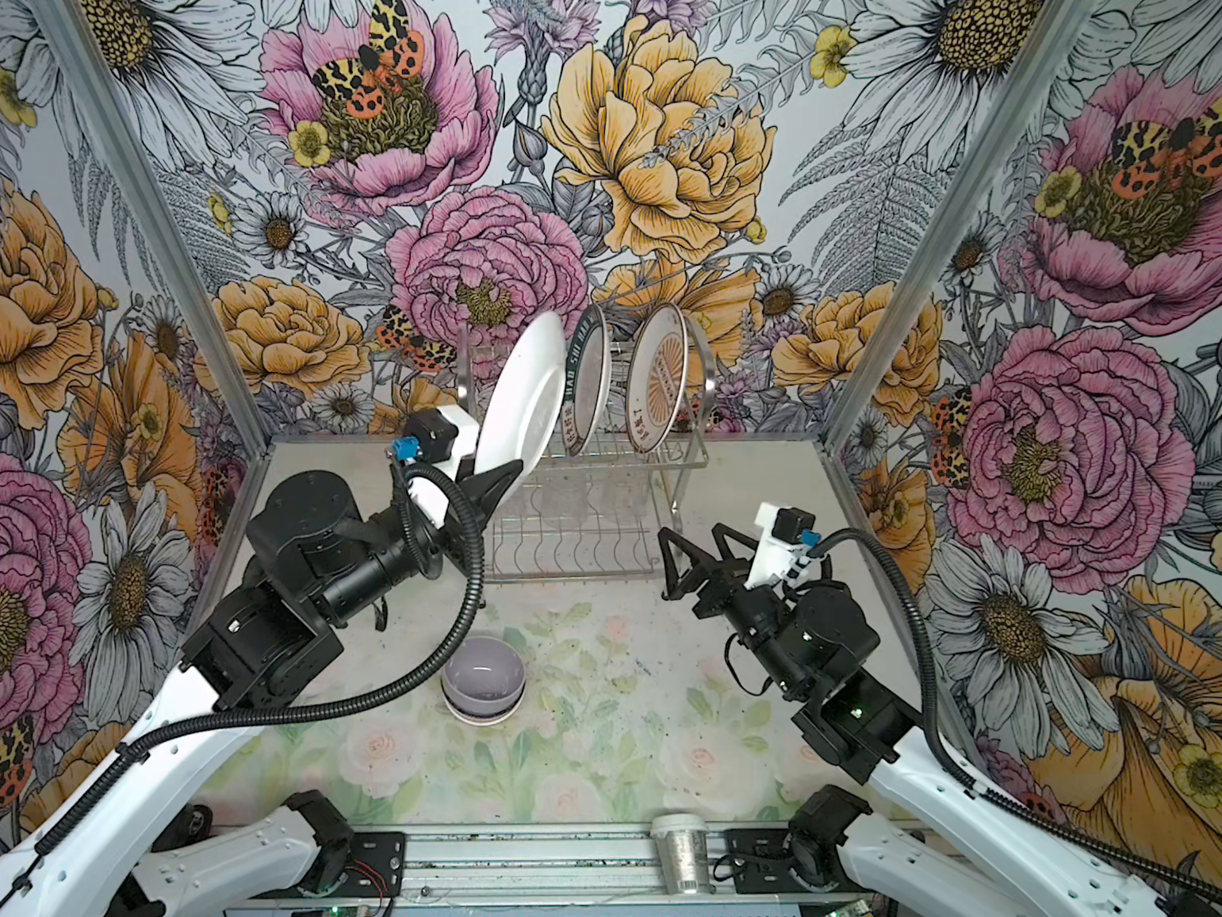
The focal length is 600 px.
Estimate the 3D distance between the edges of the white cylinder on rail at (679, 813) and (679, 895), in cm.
8.5
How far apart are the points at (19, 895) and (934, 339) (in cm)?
126.4
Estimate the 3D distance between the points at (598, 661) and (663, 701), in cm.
11.1
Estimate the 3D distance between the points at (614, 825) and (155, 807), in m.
0.581
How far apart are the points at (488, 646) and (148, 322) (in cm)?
71.6
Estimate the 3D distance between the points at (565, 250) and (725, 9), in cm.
36.0
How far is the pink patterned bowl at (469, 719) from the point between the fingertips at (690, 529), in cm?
38.6
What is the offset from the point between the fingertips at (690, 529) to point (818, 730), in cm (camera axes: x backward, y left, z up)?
16.4, -7.2, -17.4
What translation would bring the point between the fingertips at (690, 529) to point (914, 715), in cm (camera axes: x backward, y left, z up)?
17.4, -15.3, -15.6
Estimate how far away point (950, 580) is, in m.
0.951
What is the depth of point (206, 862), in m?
0.528
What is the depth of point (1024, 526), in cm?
81.2
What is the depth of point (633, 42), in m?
0.780
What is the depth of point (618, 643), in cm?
95.3
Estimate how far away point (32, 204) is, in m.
0.702
